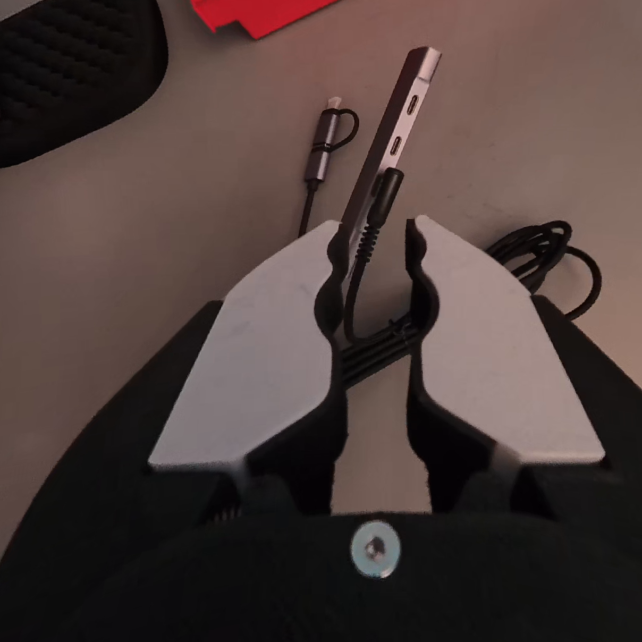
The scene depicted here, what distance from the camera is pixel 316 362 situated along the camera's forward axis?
0.273 ft

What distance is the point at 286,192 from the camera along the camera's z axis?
0.278m

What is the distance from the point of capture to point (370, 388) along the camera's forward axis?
251 mm

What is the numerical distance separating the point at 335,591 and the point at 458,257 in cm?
7.7

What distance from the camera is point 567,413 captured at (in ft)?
0.225

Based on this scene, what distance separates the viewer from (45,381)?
32.5 centimetres

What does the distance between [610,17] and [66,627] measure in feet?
1.102

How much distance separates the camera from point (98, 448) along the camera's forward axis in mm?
75

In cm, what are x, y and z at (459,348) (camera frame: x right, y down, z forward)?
(2.7, 0.5, 8.1)

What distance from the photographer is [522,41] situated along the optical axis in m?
0.231

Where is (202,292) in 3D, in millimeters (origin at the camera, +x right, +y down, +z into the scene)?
(-74, -21, 292)

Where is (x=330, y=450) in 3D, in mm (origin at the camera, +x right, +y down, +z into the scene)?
(3, 22, 82)

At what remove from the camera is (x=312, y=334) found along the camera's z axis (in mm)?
89

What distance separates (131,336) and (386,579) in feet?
0.936

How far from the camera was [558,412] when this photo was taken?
0.226 ft
